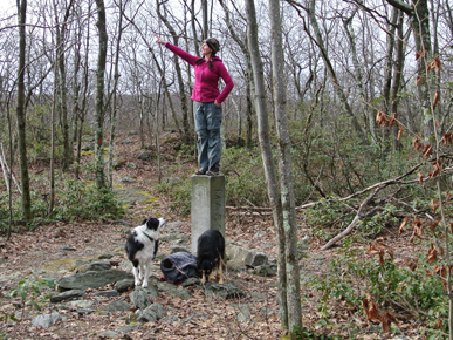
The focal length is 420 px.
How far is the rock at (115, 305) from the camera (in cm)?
532.4
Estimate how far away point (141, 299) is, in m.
5.395
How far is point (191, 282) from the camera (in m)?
5.938
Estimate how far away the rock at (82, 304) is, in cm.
548.8
